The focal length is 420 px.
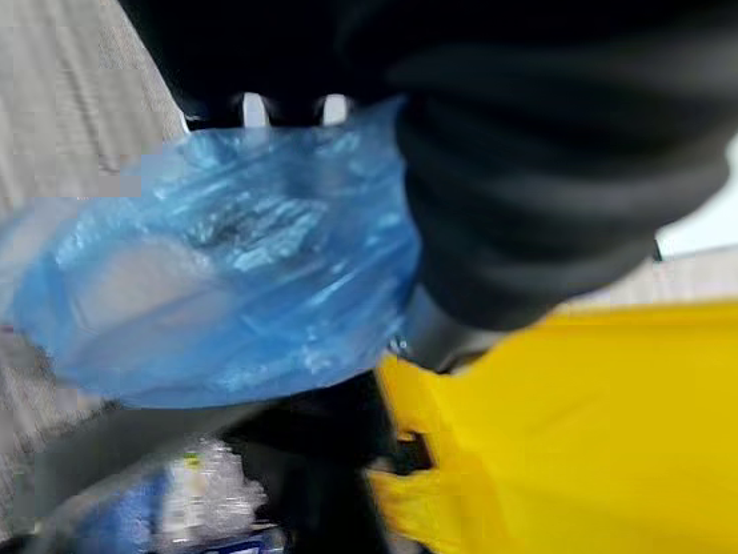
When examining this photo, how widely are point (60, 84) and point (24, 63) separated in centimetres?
4.2

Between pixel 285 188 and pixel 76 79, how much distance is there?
64.2cm

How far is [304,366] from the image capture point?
0.098 metres

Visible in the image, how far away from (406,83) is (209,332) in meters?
0.069

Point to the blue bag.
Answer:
(215,269)

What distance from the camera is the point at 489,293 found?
7.1cm

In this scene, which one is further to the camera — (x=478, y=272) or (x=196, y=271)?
(x=196, y=271)

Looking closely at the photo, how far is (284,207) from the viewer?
0.091 metres

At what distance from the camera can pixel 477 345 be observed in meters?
0.092

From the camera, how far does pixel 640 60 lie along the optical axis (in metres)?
0.042

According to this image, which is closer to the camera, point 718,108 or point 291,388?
point 718,108

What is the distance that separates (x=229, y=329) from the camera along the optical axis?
0.316 feet

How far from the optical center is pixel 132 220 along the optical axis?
0.096 metres

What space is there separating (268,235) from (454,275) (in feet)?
0.141

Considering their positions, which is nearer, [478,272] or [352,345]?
[478,272]

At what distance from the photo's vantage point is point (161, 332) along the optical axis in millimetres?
99

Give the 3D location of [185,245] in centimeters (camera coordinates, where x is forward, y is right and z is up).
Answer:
(9.5, -4.2, 0.7)

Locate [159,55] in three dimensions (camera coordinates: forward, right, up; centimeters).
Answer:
(8.7, -4.4, 4.6)
